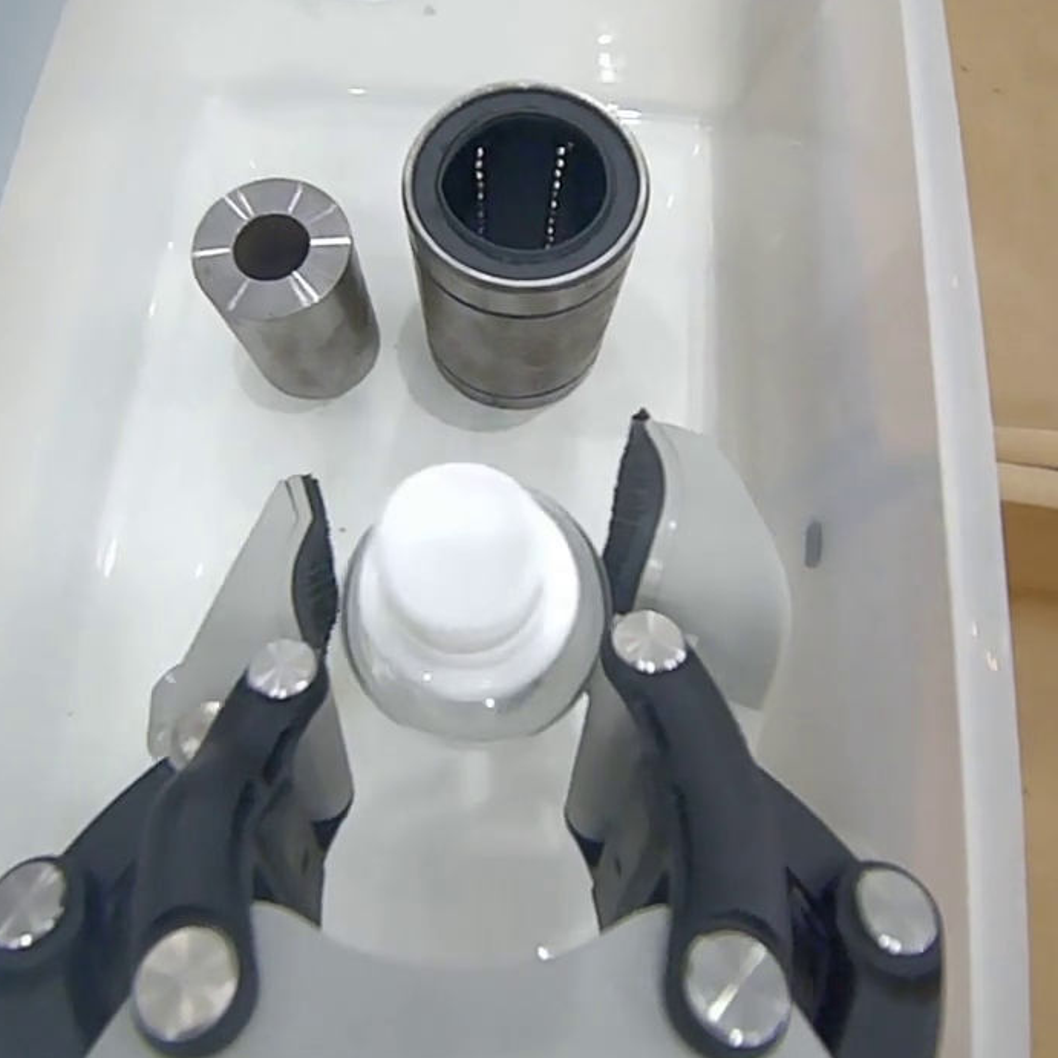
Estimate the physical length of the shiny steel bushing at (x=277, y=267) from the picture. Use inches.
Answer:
2.3
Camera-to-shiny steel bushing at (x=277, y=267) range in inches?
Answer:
7.1
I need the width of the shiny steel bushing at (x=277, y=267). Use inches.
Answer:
1.3
